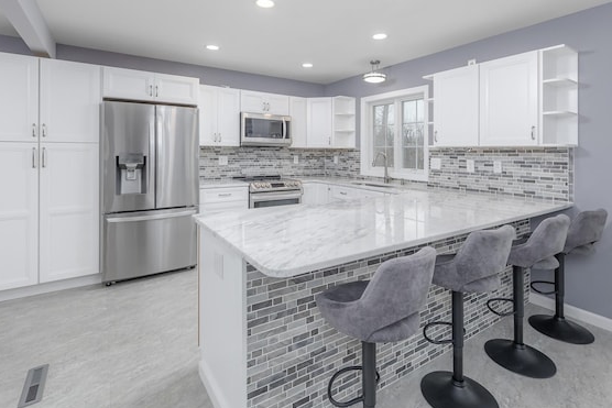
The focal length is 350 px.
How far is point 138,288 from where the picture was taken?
339 cm

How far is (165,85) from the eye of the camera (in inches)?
146

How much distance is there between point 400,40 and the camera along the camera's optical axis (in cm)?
351

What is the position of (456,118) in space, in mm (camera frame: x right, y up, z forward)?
(1418, 814, 3335)

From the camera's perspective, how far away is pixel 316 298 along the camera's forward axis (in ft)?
5.16

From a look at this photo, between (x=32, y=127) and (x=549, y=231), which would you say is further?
(x=32, y=127)

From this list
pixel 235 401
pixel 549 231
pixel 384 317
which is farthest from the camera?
pixel 549 231

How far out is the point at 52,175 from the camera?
10.4ft

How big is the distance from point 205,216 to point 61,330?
1.58 m

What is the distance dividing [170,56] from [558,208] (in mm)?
4185

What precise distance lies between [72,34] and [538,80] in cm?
419

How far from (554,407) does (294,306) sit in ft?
4.93

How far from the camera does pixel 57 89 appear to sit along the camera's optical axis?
10.3ft

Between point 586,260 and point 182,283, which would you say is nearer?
point 586,260

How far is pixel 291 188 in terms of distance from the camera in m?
4.72

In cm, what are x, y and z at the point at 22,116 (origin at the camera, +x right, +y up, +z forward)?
(-251, 78, 300)

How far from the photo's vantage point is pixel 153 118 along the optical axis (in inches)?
137

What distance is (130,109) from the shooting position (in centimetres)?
336

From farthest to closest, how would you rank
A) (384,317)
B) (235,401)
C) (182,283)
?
(182,283) > (235,401) > (384,317)

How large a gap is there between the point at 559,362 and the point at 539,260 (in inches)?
27.5

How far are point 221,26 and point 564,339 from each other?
3725mm

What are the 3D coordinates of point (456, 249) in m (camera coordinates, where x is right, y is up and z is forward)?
(1.02, -0.31, 2.42)

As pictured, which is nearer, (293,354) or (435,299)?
(293,354)
